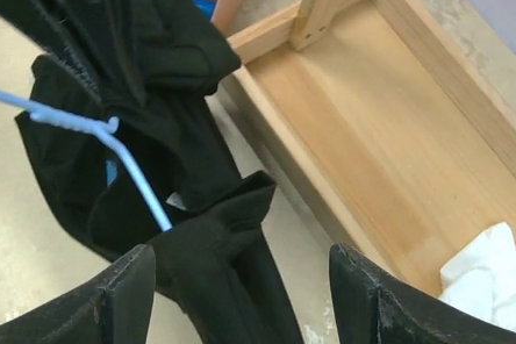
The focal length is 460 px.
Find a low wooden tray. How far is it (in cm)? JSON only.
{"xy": [408, 157], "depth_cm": 52.0}
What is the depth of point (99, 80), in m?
0.214
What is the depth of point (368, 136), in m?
0.524
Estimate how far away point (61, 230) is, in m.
0.480
